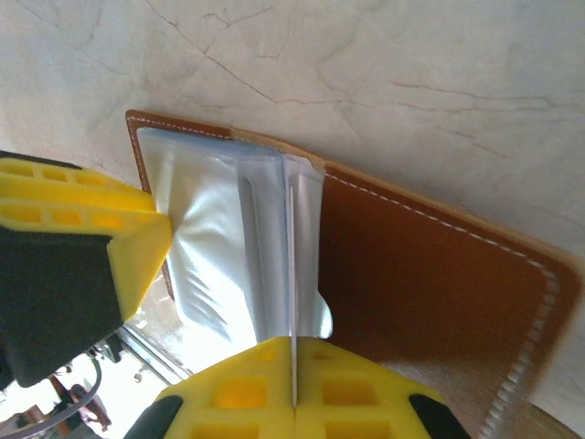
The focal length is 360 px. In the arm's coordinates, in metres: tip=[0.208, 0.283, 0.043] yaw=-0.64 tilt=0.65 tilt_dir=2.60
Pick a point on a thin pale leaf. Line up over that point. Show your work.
Thin pale leaf: at (292, 265)
Going straight down, the gripper lands at: (346, 297)
Offset right in the image: about -0.016 m
Offset up in the image: about 0.009 m
Image right, in the arm's axes = (cos(yaw), sin(yaw)) = (cos(-0.64), sin(-0.64)) = (0.802, -0.597)
Image up, in the arm's axes = (-sin(yaw), cos(yaw)) = (0.597, 0.802)
Move = offset right * image right + offset up * image up = -0.016 * (0.802, -0.597) + 0.009 * (0.597, 0.802) = (-0.007, 0.017) m
New position = tip + move = (0.208, 0.283) + (-0.007, 0.017) = (0.201, 0.300) m
Length of the move = sqrt((-0.007)^2 + 0.017^2) = 0.018 m
Lined up before moving (within 0.02 m)? 0.018 < 0.02, so yes
